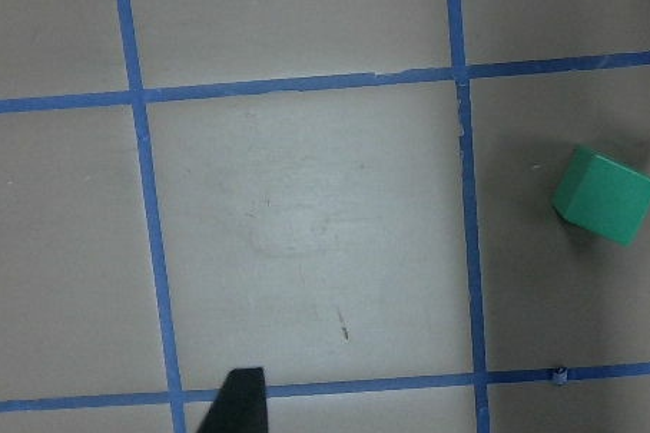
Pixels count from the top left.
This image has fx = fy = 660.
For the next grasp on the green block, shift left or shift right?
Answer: right
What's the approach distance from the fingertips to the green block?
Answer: approx. 0.287 meters
